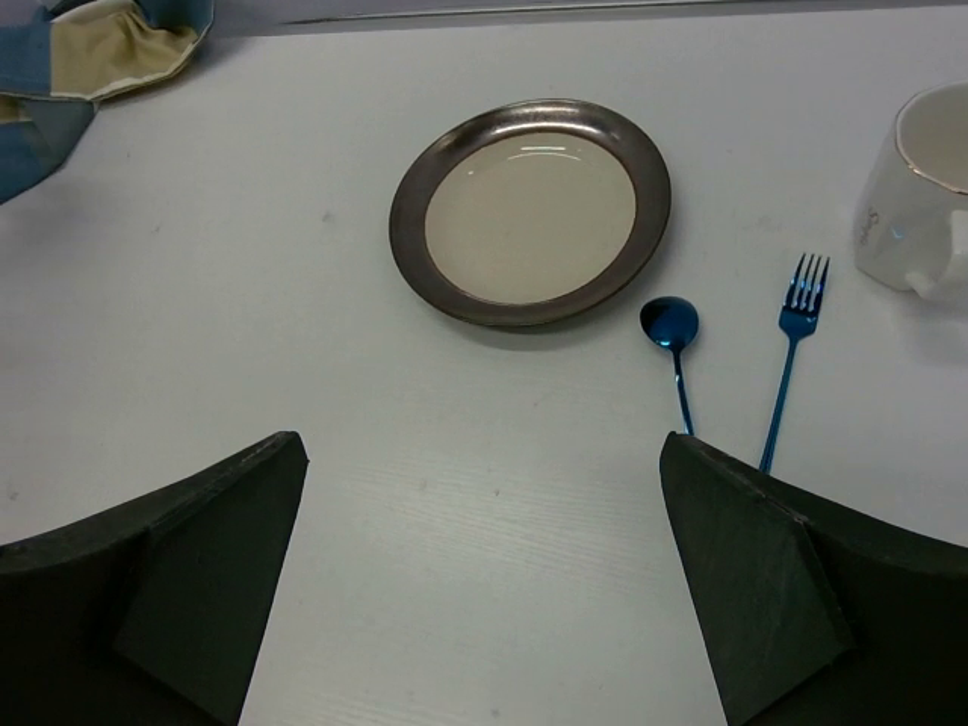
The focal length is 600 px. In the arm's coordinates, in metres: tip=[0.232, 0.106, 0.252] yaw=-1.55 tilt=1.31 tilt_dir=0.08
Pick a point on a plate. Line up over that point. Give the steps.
Plate: at (530, 212)
Where the gripper would land: (572, 567)
Gap right in the picture ≈ -0.017 m
Gap up in the picture ≈ 0.282 m
Picture right, in the arm's axes = (cos(yaw), sin(yaw)) = (cos(-1.55), sin(-1.55)) = (0.021, -1.000)
Picture up, in the arm's axes = (-sin(yaw), cos(yaw)) = (1.000, 0.021)
Move = gap right * picture right + gap up * picture up = -0.017 * (0.021, -1.000) + 0.282 * (1.000, 0.021) = (0.282, 0.023) m
New position = tip + move = (0.232, 0.106) + (0.282, 0.023) = (0.514, 0.129) m
Distance to move = sqrt(0.282^2 + 0.023^2) = 0.283 m
Lined up already (within 0.02 m)? 0.283 >= 0.02, so no
